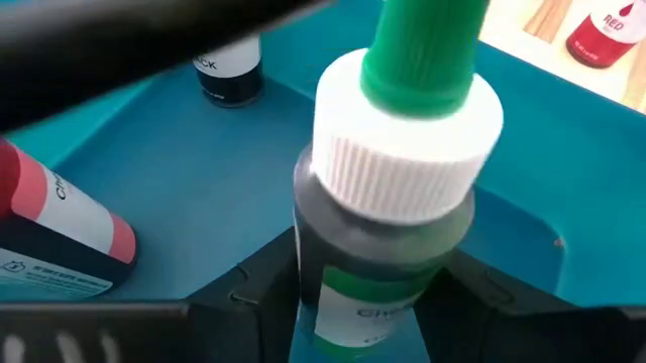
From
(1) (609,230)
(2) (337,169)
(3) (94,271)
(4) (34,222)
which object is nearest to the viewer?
(2) (337,169)

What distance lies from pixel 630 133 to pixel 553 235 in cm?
6.4

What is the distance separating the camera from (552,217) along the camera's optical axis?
6.50 inches

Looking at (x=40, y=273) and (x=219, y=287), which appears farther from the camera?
(x=40, y=273)

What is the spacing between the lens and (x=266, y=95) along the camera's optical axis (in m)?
0.187

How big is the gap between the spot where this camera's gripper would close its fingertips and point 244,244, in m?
0.061

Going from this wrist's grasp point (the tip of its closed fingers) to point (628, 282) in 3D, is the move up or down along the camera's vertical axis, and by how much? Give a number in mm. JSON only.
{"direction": "down", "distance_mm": 19}

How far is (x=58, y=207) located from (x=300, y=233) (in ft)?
0.245

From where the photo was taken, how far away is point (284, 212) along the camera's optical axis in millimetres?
157

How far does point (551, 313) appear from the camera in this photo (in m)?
0.043

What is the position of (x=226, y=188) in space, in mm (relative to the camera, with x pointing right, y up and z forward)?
(-48, -2, 160)

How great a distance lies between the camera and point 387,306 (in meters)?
0.068

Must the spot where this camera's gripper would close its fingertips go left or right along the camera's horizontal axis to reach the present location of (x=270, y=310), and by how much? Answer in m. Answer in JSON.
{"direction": "left", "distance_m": 0.021}

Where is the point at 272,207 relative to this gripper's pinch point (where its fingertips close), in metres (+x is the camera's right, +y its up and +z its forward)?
(-0.036, 0.008, 0.047)

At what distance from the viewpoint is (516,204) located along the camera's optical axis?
0.172 metres

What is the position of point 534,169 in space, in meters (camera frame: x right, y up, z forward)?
(0.098, 0.007, 0.152)

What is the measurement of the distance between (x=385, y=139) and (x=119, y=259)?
0.408ft

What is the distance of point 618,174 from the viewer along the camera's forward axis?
0.429ft

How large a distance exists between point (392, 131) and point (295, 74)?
0.149 metres

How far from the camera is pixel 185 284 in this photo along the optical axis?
0.452 feet

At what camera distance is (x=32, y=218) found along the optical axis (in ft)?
0.275

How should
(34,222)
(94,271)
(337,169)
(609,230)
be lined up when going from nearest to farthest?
(337,169), (34,222), (94,271), (609,230)

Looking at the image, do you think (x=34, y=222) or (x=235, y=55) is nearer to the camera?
(x=34, y=222)

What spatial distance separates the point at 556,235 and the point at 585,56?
0.141 meters

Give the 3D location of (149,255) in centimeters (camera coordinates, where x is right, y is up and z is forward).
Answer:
(-7.7, -3.1, 14.2)

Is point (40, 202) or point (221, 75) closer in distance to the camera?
point (40, 202)

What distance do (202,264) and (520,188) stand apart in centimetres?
15.7
